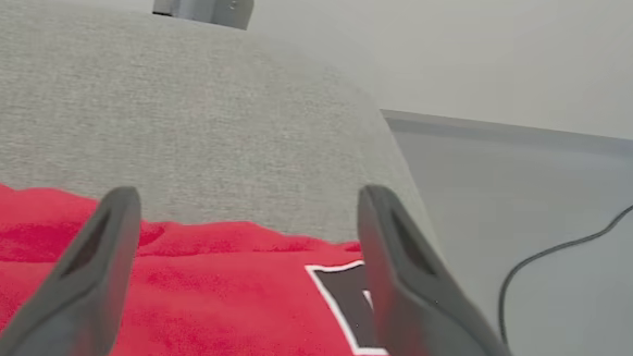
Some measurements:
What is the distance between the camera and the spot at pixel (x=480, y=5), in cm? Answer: About 75.8 cm from the camera.
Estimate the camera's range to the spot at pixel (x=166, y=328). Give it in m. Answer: 0.193 m.
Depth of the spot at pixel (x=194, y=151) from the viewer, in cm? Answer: Estimated at 31.3 cm.
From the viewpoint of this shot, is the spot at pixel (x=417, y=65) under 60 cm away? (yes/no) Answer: No.
